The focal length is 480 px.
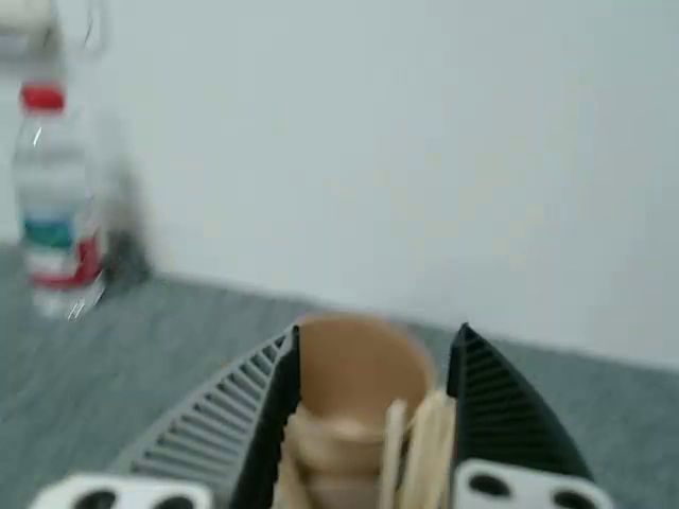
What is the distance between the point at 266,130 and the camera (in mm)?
434

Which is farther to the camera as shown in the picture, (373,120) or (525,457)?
(373,120)

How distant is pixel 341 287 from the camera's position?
52.9cm

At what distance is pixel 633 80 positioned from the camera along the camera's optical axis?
36.3 cm

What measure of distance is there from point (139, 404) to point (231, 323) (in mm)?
110

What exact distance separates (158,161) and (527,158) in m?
0.341

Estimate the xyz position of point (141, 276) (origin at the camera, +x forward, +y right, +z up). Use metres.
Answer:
(0.478, -0.188, -0.024)

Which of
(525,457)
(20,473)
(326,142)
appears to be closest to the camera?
(525,457)

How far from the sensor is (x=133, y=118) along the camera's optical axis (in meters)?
0.444

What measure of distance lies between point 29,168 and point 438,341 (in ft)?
1.263

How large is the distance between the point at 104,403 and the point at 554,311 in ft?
1.427

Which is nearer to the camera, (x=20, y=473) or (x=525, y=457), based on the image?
(x=525, y=457)

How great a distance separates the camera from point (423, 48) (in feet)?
1.227

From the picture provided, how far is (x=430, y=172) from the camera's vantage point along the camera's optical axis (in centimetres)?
43.6

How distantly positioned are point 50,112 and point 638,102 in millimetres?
458

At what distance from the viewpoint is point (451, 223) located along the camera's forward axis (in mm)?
464

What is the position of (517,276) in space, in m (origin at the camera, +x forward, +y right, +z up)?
(0.489, 0.189, -0.025)

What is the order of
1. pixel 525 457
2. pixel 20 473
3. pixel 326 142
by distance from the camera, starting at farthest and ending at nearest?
1. pixel 326 142
2. pixel 20 473
3. pixel 525 457

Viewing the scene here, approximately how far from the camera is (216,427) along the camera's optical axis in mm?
87

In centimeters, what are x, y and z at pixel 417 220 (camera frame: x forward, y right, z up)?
(46.7, 8.4, 3.1)

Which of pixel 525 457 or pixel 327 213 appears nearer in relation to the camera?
pixel 525 457

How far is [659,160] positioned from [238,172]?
36.6cm

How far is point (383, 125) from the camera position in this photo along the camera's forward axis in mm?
416
